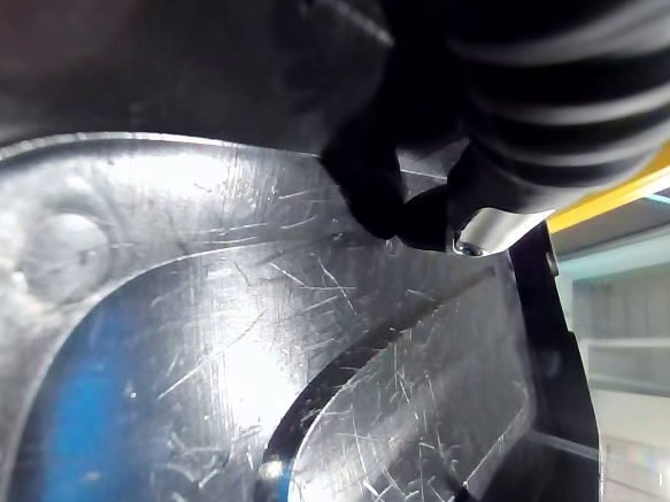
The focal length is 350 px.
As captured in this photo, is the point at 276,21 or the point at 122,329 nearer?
the point at 122,329

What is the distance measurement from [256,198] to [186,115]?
22mm

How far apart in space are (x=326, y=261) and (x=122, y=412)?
0.06m

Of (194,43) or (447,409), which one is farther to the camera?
(447,409)

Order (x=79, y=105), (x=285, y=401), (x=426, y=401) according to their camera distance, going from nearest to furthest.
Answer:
(x=79, y=105), (x=285, y=401), (x=426, y=401)

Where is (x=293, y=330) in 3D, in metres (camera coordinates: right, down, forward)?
(-0.010, 0.020, 0.086)

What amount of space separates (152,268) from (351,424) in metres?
0.06

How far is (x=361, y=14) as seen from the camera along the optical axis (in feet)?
0.33

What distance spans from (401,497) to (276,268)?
7.8 centimetres

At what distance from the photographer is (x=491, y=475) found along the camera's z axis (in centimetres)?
14.1

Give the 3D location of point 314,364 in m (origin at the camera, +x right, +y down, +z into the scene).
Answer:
(-0.005, 0.029, 0.087)

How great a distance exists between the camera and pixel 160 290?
0.07 metres

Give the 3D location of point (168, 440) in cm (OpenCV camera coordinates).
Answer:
(-3.7, 4.2, 7.7)

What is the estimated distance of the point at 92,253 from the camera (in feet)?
0.20

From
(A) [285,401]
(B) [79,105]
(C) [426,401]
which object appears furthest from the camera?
(C) [426,401]

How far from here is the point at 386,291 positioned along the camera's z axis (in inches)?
4.38

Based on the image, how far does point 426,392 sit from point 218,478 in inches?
2.74

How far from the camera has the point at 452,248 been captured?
11.9 centimetres

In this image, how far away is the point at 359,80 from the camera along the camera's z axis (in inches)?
4.57

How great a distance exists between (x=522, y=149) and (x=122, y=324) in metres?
0.08

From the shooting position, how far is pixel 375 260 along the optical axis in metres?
0.11

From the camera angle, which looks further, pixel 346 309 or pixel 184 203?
pixel 346 309

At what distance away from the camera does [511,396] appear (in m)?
0.17
